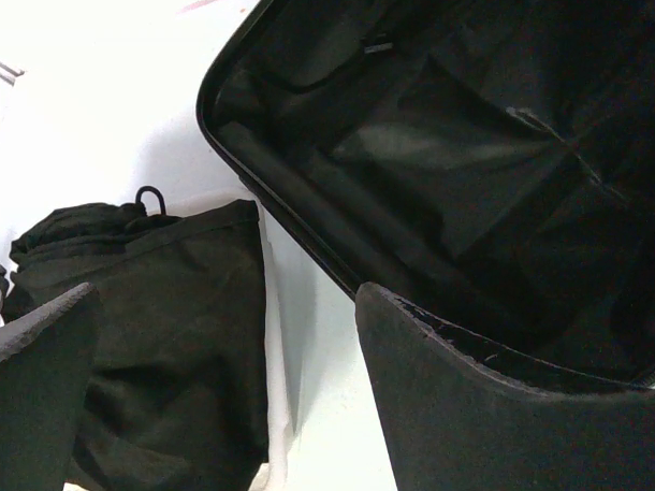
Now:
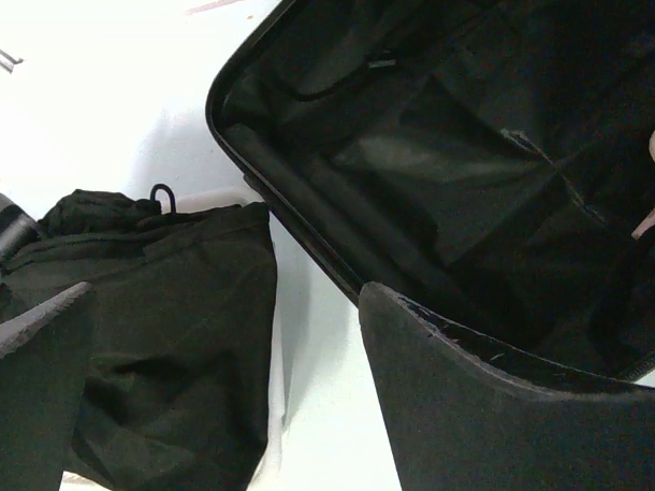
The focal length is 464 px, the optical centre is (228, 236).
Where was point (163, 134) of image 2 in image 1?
[161, 138]
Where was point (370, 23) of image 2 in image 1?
[364, 6]
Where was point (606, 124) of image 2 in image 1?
[622, 94]
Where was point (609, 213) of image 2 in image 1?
[630, 191]
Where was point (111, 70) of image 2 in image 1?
[108, 75]
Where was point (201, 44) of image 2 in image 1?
[195, 42]
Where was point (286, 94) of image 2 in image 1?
[280, 87]
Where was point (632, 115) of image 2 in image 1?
[652, 82]
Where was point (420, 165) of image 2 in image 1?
[422, 153]
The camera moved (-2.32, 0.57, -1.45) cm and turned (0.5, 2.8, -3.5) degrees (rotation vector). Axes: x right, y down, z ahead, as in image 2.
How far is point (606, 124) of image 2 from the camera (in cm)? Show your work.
Match in image 1: (622, 94)
Lens distortion: small
Corrected for the turn = (622, 94) rotated by (-0.5, -2.8, 3.5) degrees = (591, 126)
Shift in x = 591 - 606 = -15 px
Pixels from centre = 591 - 228 = 363 px
Depth = (focal length * move right - pixels from centre * move ahead) / shift = (464 * (-2.32) - 363 * (-1.45)) / (-15) = (-1076.48 - (-526.35)) / (-15) = -550.13 / (-15) = 36.7 cm
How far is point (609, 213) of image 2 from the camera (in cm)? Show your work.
Match in image 1: (630, 191)
Lens distortion: small
Corrected for the turn = (630, 191) rotated by (-0.5, -2.8, 3.5) degrees = (593, 220)
Shift in x = 593 - 609 = -16 px
Pixels from centre = 593 - 228 = 365 px
Depth = (focal length * move right - pixels from centre * move ahead) / shift = (464 * (-2.32) - 365 * (-1.45)) / (-16) = (-1076.48 - (-529.25)) / (-16) = -547.23 / (-16) = 34.2 cm
